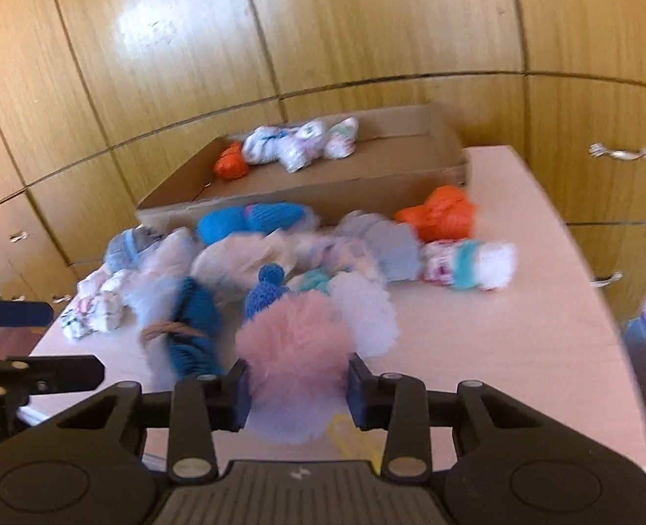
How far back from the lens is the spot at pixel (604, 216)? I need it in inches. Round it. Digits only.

16

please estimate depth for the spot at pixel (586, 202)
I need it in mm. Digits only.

405

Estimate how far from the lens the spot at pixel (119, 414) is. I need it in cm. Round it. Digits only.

7

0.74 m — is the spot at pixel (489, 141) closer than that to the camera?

yes

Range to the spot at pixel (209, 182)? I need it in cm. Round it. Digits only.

43

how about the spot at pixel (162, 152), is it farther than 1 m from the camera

no

